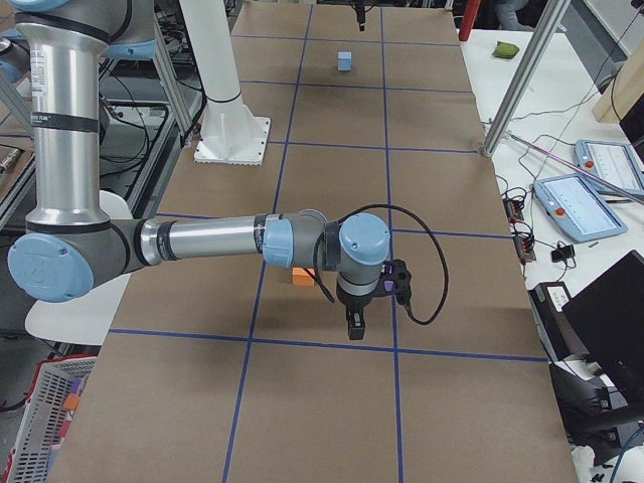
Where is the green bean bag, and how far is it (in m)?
(504, 49), 2.018 m
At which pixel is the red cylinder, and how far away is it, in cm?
(469, 16), 202.5 cm
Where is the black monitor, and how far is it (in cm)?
(598, 395), 98.7 cm
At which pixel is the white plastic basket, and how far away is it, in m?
(44, 414), 1.566 m
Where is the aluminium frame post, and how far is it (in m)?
(549, 18), 1.018 m
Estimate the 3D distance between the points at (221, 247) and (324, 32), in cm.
170.2
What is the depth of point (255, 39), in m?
1.946
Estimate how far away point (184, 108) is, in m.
1.366
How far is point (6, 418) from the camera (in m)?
1.563
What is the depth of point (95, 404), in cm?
92.7
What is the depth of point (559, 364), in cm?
107.7
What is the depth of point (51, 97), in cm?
53.7
